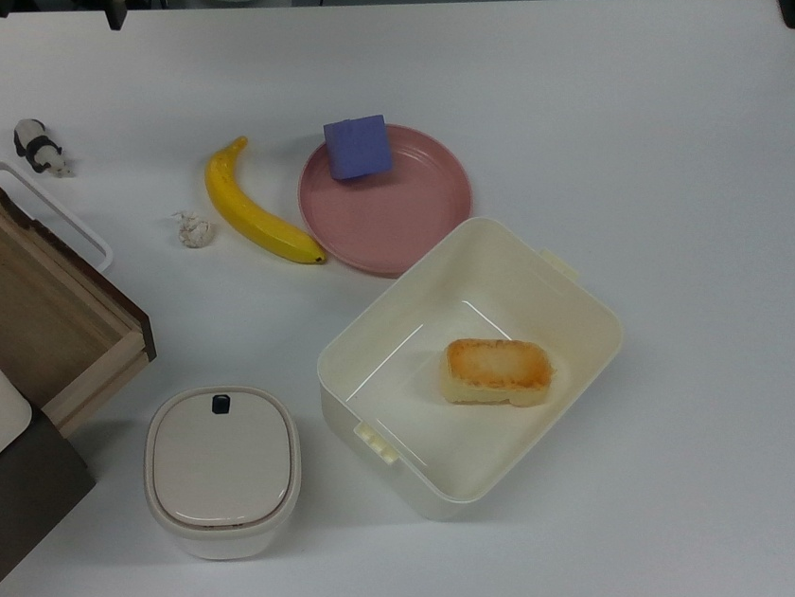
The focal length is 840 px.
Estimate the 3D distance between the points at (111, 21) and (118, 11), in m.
0.010
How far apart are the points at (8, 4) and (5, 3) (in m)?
0.004
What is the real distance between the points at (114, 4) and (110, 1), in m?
0.003
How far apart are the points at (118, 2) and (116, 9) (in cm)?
0.7
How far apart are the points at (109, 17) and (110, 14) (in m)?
0.003
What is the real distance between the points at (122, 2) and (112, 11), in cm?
1.0
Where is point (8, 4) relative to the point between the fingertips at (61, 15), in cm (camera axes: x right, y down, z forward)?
-4.1, -1.0, 0.2
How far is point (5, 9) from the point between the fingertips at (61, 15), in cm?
4.3
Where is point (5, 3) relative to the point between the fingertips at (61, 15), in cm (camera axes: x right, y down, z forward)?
-4.2, -0.9, -0.2
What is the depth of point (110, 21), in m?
0.623
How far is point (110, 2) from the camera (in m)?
0.611
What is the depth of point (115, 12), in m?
0.620
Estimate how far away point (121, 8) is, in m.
0.616
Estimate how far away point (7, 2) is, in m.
0.647
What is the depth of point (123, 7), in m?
0.620
